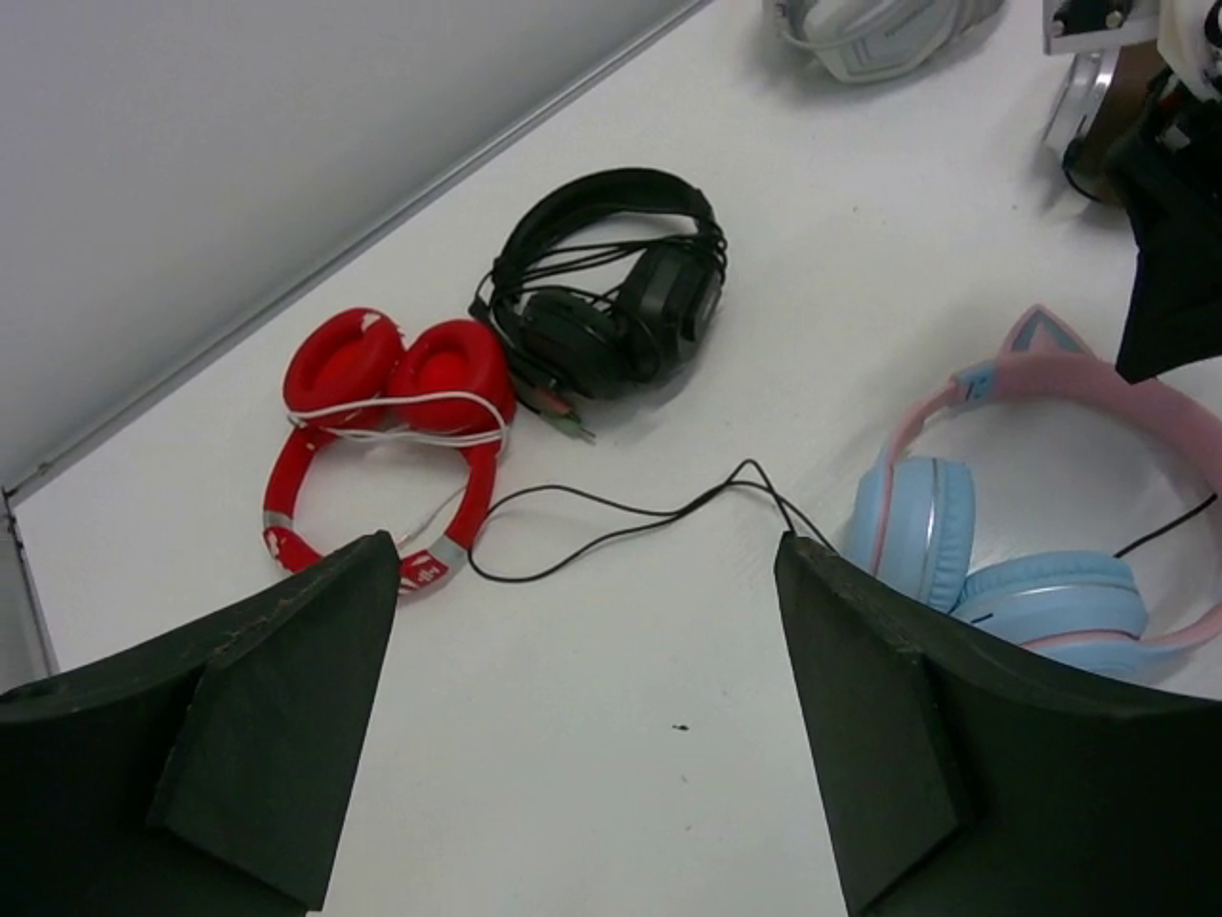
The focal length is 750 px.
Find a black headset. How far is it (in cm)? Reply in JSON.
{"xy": [596, 344], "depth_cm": 44.8}
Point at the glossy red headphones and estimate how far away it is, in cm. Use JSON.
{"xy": [354, 373], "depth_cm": 49.2}
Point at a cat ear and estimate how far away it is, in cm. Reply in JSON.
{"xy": [1037, 333], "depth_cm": 44.0}
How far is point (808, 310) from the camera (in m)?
0.505
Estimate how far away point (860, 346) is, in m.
0.484
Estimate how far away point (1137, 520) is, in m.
0.398
